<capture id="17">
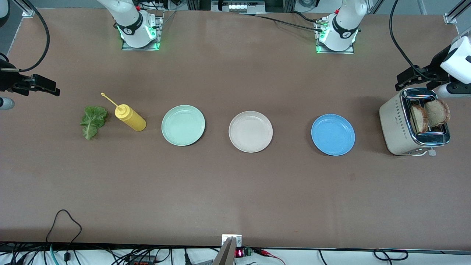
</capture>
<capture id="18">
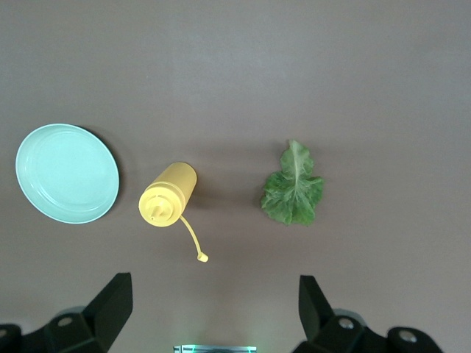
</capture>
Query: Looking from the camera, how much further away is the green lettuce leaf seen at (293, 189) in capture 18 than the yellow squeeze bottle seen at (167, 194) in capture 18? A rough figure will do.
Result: Approximately 14 cm
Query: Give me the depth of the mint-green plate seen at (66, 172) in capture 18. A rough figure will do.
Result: Approximately 56 cm
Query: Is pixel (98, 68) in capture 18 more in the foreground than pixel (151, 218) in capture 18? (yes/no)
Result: No
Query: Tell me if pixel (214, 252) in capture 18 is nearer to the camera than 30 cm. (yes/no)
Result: No
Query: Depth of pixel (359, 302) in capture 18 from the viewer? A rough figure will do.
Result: Approximately 63 cm
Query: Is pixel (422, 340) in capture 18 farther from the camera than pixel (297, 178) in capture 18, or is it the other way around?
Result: Pixel (297, 178) in capture 18
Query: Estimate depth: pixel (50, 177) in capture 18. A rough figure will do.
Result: Approximately 56 cm
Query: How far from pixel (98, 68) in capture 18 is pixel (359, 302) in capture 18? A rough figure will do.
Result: Approximately 72 cm
